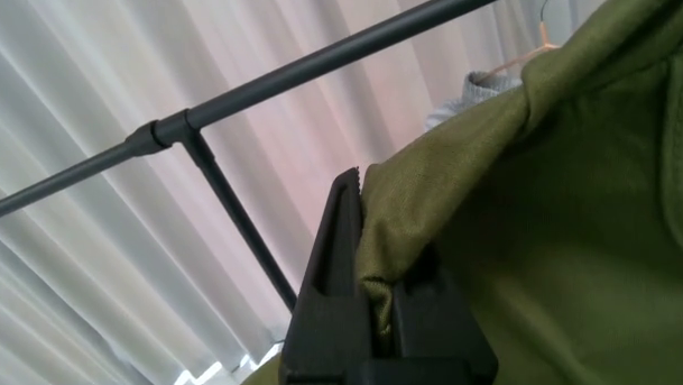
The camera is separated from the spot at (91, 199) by 1185 mm.
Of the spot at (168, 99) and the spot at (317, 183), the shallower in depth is the spot at (168, 99).
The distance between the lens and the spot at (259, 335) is 1570 mm.
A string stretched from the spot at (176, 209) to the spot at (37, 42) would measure 614 mm.
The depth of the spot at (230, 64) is 956 mm.
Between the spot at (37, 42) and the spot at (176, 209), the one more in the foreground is the spot at (37, 42).
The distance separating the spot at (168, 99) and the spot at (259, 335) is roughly 1058 mm.
